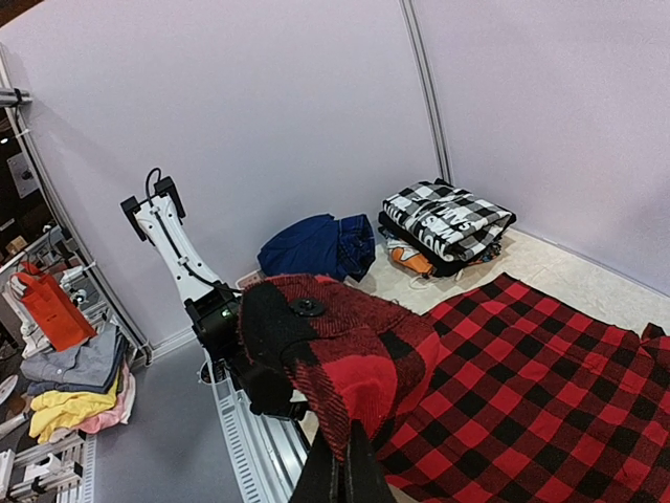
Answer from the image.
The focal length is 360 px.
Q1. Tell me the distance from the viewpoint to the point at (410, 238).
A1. 0.842 m

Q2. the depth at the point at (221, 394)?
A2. 0.674 m

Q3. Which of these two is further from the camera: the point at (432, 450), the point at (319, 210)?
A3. the point at (319, 210)

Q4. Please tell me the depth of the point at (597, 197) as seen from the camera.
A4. 0.619 m

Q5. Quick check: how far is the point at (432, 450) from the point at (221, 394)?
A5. 0.438 m

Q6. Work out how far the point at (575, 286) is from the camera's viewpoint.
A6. 0.634 m

